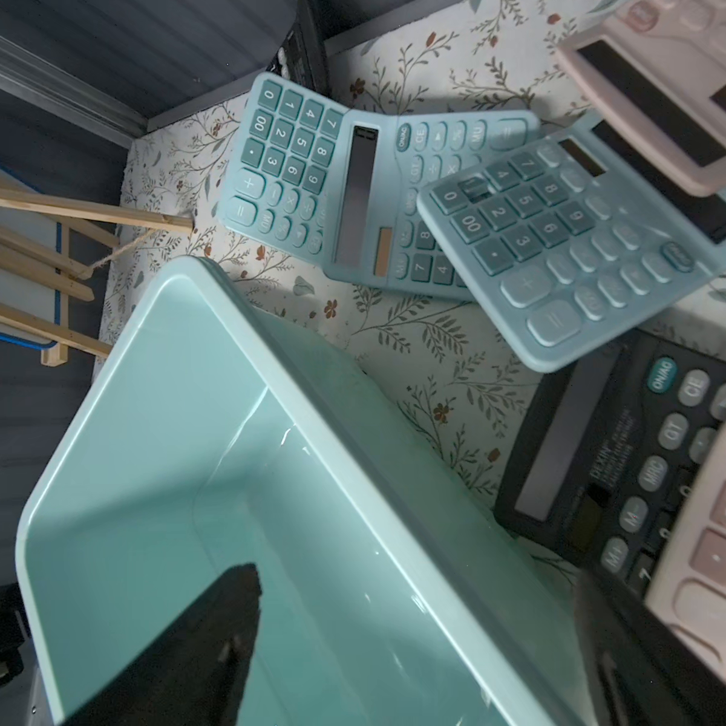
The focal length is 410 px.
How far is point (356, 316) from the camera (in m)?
0.356
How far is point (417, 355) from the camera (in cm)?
31.8
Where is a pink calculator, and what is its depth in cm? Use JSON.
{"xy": [710, 79], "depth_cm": 20.7}
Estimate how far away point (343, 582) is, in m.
0.306
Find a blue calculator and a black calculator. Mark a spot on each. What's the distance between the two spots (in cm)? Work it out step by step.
Blue calculator: pixel (577, 243), depth ~ 20.5 cm
Black calculator: pixel (617, 432), depth ~ 21.4 cm
Offset across the image ~ 9.4 cm
Depth offset = 21.4 - 20.5 = 0.9 cm
Distance = sqrt(offset across the image**2 + depth offset**2) = sqrt(9.4**2 + 0.9**2) = 9.4 cm
